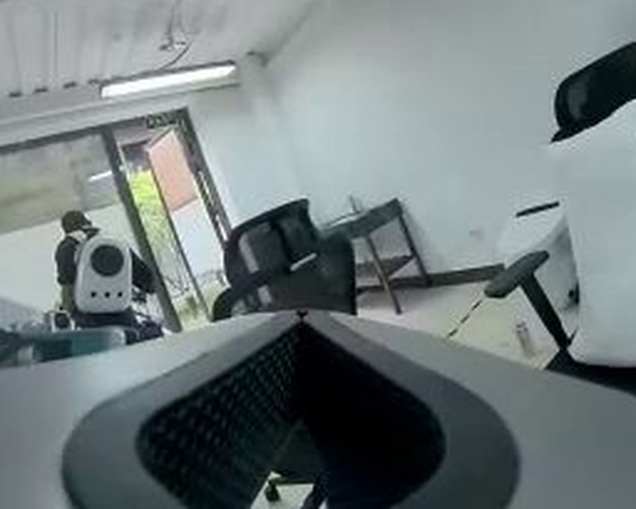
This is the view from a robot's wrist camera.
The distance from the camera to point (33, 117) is 276 cm.
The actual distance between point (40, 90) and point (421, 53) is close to 330 cm.
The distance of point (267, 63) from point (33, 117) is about 247 cm.
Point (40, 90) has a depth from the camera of 265 cm.
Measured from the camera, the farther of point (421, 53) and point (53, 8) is point (421, 53).
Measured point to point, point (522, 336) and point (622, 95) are 128 cm apart.
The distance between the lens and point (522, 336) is 178 cm.
